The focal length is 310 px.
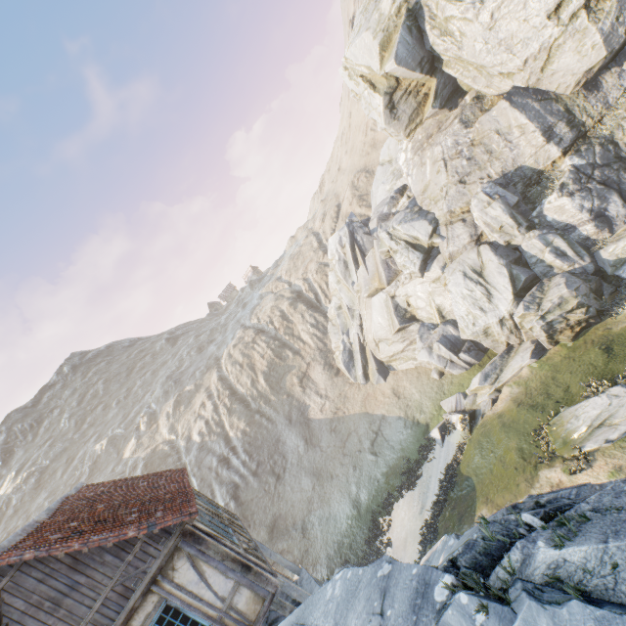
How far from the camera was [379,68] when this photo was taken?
2311 centimetres

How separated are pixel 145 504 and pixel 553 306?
1928 centimetres

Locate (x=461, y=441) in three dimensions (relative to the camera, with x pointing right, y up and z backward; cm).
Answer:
(890, -772, -1880)

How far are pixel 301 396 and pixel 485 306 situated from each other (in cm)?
2205

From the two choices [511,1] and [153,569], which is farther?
[511,1]

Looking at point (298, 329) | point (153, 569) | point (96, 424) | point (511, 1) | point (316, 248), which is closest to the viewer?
point (153, 569)

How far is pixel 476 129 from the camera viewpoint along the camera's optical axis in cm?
2114

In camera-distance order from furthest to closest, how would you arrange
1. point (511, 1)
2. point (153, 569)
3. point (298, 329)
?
1. point (298, 329)
2. point (511, 1)
3. point (153, 569)

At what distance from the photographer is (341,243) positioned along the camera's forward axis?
33594mm

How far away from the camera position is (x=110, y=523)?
773 centimetres

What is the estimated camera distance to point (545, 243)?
17.8 m

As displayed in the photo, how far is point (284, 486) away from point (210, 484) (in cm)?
979

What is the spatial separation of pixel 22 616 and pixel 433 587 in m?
7.97

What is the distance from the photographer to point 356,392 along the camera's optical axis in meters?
30.0

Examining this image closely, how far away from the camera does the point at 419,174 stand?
2570 cm

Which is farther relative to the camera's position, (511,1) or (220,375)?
(220,375)

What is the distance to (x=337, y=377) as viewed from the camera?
109 ft

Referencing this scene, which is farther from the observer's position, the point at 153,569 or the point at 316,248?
the point at 316,248

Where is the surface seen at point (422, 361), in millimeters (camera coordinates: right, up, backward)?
(8711, -3867, -25000)

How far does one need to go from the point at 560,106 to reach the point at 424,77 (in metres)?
9.11

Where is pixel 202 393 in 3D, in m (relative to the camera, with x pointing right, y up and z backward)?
(-17.48, -12.82, -49.72)

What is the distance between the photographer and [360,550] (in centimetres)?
1980

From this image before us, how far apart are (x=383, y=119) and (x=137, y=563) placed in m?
30.1
